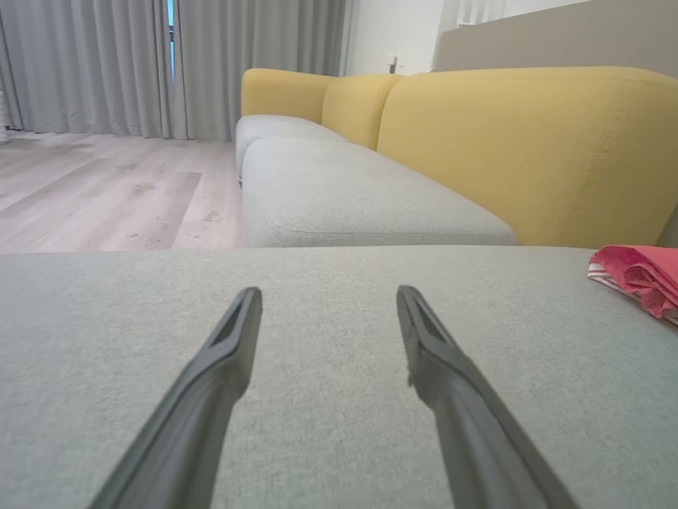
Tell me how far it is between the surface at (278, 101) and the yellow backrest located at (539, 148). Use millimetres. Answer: about 2168 millimetres
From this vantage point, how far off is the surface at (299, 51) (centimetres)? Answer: about 319.6 centimetres
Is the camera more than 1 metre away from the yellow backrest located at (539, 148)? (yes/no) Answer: no
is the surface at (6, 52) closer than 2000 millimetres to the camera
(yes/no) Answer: no
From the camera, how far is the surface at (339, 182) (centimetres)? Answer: about 79.8 centimetres
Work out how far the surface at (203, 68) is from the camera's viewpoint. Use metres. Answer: about 3.078 metres
